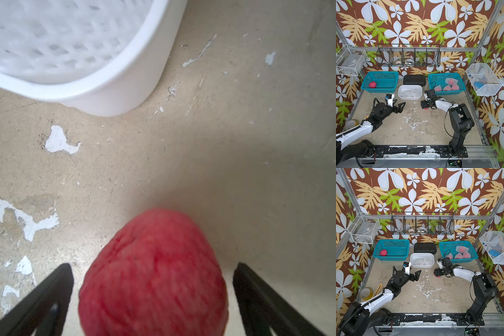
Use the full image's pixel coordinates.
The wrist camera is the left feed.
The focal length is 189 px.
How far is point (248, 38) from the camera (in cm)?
13.0
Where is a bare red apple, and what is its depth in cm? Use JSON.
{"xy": [154, 284], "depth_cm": 7.0}
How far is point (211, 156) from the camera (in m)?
0.130
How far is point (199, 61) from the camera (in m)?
0.135
